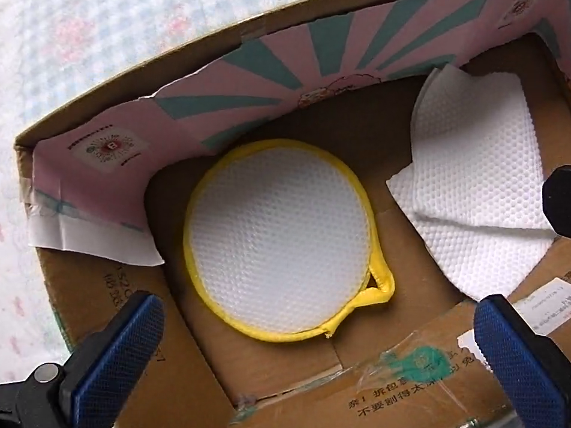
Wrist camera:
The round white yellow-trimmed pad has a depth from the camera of 193 millimetres.
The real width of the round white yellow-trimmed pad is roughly 106 millimetres.
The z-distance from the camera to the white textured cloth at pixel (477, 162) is 203 millimetres.
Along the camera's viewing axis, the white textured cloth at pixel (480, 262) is 195 millimetres out.
